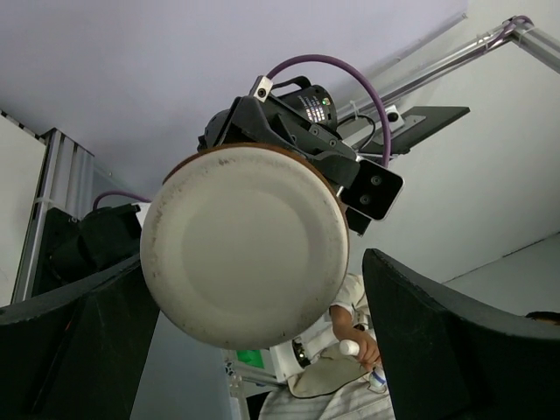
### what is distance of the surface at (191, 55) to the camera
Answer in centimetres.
61.2

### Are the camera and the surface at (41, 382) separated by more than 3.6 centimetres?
Yes

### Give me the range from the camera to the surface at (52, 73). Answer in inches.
22.5

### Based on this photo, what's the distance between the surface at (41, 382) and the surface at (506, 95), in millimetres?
1282

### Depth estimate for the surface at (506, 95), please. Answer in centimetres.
103.7

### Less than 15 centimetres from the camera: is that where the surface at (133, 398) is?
Yes

